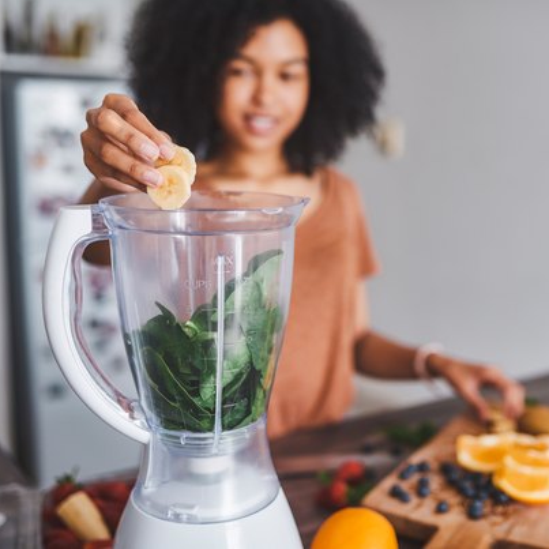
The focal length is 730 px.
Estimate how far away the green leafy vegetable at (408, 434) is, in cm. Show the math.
Opposite edges: (385, 434), (437, 430)
True span ≈ 8.6 cm
Span in pixels = √((437 − 385)² + (434 − 430)²) = 52 px
Distance = focal length × true span / span in pixels = 730 × 8.6 / 52 = 120.7 cm
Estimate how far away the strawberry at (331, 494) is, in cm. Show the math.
Opposite edges: (316, 496), (348, 496)
True span ≈ 4.1 cm
Span in pixels = 348 − 316 = 32 px
Distance = focal length × true span / span in pixels = 730 × 4.1 / 32 = 93.5 cm
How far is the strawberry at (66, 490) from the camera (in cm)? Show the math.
Opposite edges: (49, 494), (75, 476)
True span ≈ 3.9 cm
Span in pixels = √((75 − 49)² + (494 − 476)²) = 32 px
Distance = focal length × true span / span in pixels = 730 × 3.9 / 32 = 89.0 cm
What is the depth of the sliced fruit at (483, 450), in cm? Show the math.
Opposite edges: (455, 445), (515, 442)
True span ≈ 8.4 cm
Span in pixels = √((515 − 455)² + (445 − 442)²) = 60 px
Distance = focal length × true span / span in pixels = 730 × 8.4 / 60 = 102.2 cm
